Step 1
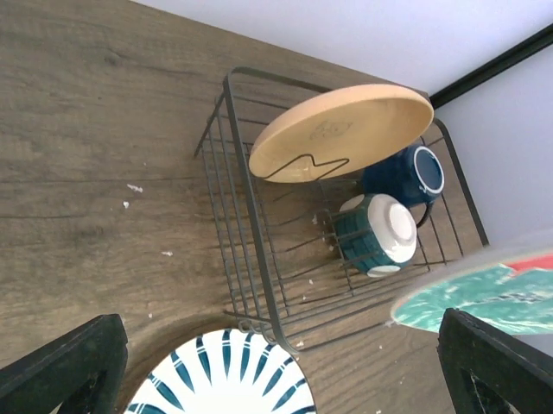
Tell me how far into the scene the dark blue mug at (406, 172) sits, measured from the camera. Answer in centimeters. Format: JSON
{"answer_cm": 45.7}
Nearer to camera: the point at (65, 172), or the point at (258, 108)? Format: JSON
{"answer": "point at (65, 172)"}
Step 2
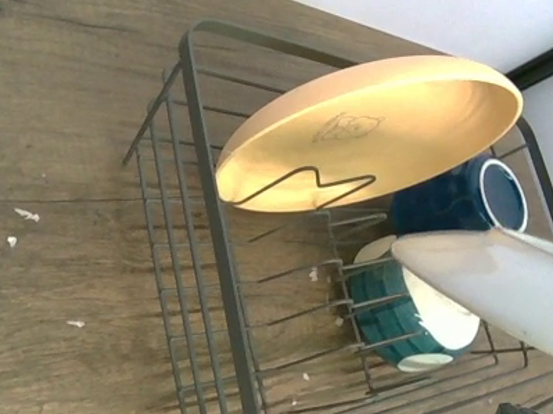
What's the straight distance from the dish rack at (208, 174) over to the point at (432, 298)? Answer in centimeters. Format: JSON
{"answer_cm": 22.5}
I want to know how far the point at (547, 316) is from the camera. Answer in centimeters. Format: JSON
{"answer_cm": 24.3}
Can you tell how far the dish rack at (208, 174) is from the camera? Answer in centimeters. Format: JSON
{"answer_cm": 26.5}
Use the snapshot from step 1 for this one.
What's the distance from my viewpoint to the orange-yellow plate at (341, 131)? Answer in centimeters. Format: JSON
{"answer_cm": 38.4}
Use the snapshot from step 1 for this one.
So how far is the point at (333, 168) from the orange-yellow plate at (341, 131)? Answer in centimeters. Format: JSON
{"answer_cm": 6.3}
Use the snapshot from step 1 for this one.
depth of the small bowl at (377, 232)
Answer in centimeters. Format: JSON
{"answer_cm": 41.3}
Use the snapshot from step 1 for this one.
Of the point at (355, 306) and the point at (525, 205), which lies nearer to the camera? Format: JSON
{"answer": "point at (355, 306)"}
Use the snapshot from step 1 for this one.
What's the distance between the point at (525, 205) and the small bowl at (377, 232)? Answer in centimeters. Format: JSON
{"answer_cm": 52.3}
